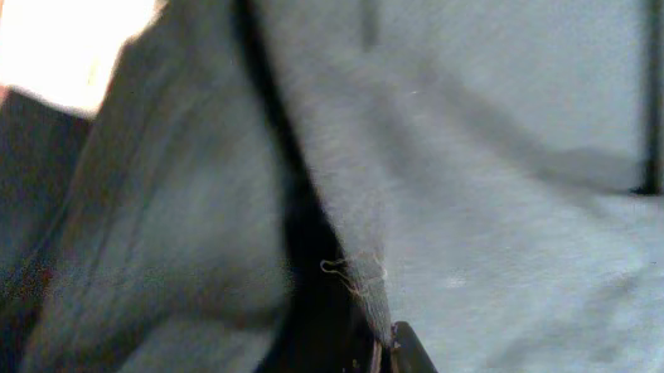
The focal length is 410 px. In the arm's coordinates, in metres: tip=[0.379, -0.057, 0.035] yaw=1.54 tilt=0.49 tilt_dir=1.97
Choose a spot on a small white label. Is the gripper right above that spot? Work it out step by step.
Small white label: pixel (76, 10)
Spot straight below the gripper: (327, 267)
Error right in the image ≈ -0.056 m
Error up in the image ≈ 0.072 m
Image right, in the arm's axes = (cos(yaw), sin(yaw)) = (cos(1.54), sin(1.54)) = (0.031, 1.000)
Image up, in the arm's axes = (-sin(yaw), cos(yaw)) = (-1.000, 0.031)
Move = error right × image right + error up × image up = -0.056 × (0.031, 1.000) + 0.072 × (-1.000, 0.031) = (-0.074, -0.054) m
Goal = tip + move = (0.379, -0.057) + (-0.074, -0.054) = (0.305, -0.111) m
Length of the move = √((-0.074)² + (-0.054)²) = 0.092 m
Lined up (within 0.02 m)? 0.092 ≥ 0.02, so no
